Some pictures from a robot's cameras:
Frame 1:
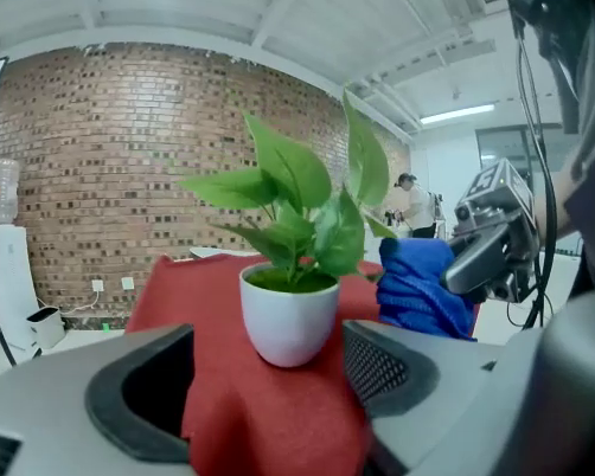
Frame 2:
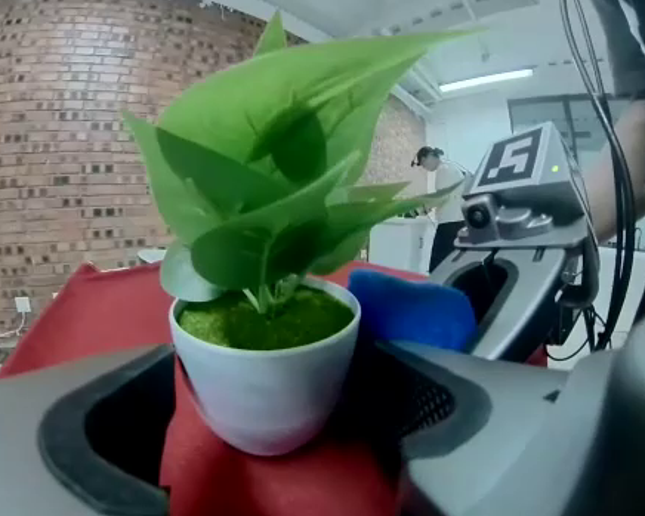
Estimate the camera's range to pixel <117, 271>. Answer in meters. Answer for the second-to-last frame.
The image puts pixel <117, 271> at a depth of 1.028 m.
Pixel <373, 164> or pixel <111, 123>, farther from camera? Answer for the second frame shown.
Of pixel <373, 164> and pixel <111, 123>, the camera is farther from pixel <373, 164>.
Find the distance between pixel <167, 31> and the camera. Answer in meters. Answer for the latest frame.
The camera's distance to pixel <167, 31> comes out to 0.869 m.
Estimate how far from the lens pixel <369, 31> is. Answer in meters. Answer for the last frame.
The distance from the camera to pixel <369, 31> is 1.817 m.
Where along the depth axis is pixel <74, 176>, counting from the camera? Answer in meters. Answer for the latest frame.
The camera is separated from pixel <74, 176> by 0.754 m.
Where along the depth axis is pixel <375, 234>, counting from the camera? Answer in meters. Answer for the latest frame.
Relative to the camera, pixel <375, 234> sits at a depth of 2.867 m.
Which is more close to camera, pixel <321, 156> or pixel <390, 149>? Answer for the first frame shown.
Of pixel <321, 156> and pixel <390, 149>, nearest the camera position is pixel <321, 156>.
